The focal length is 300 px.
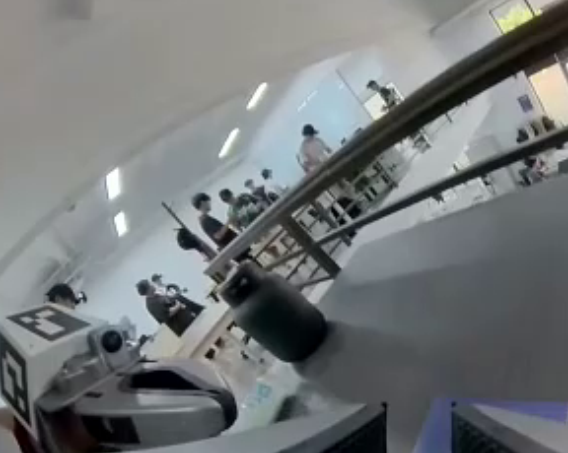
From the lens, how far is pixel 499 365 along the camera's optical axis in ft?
0.742

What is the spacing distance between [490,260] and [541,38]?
410 millimetres

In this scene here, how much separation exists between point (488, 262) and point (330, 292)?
468 millimetres

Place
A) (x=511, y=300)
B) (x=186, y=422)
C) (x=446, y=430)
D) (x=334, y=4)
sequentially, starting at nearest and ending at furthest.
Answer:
(x=186, y=422) → (x=446, y=430) → (x=511, y=300) → (x=334, y=4)

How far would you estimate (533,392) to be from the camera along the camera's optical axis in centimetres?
17.2

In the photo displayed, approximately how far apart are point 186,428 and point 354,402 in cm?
29.4

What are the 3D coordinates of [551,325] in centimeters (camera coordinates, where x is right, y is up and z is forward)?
(25.9, -10.0, 20.4)

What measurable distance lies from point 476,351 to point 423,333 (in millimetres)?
106

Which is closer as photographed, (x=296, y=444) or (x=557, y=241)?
(x=296, y=444)

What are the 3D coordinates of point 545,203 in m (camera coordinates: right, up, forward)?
(0.409, 0.050, 0.354)

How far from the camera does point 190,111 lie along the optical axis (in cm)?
283.4

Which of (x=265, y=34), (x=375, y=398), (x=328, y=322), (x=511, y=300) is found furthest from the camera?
(x=265, y=34)

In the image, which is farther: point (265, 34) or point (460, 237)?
point (265, 34)

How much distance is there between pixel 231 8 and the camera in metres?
3.217

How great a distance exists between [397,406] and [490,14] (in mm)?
6776

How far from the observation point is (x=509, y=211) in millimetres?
420

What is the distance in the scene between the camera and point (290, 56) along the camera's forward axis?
3.474 metres

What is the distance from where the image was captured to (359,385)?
395 millimetres

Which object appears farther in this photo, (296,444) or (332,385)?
(332,385)

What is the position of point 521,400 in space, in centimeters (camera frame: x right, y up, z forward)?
(19.7, -15.9, 17.7)

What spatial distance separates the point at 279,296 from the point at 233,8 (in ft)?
12.260

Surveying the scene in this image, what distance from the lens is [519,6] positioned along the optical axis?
3760 mm

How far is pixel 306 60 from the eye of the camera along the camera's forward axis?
3.582 m
